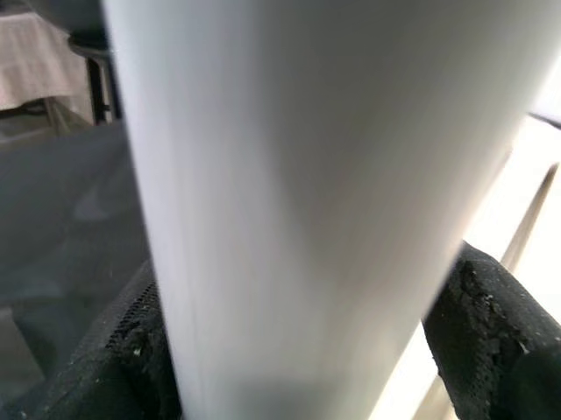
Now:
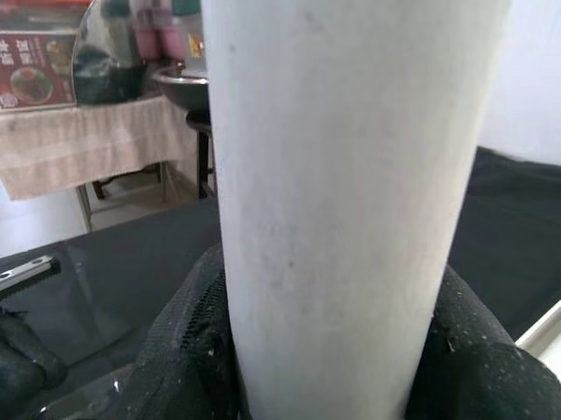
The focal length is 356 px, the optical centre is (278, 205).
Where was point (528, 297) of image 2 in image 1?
hidden
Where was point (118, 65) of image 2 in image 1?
out of view
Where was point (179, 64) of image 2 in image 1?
out of view
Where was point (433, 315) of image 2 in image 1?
on the gripper
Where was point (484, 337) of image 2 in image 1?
on the gripper
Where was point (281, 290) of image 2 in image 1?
moved
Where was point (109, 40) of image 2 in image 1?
out of view
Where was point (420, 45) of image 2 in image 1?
out of view
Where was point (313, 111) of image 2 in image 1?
out of view
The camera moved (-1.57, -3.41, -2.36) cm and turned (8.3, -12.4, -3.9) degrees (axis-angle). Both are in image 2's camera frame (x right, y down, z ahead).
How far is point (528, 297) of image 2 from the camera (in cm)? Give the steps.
Match in image 1: hidden, so can't triangulate
Estimated depth ~ 33.7 cm
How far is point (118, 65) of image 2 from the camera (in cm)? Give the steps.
Match in image 1: out of view, so can't triangulate
Estimated depth ~ 86.0 cm
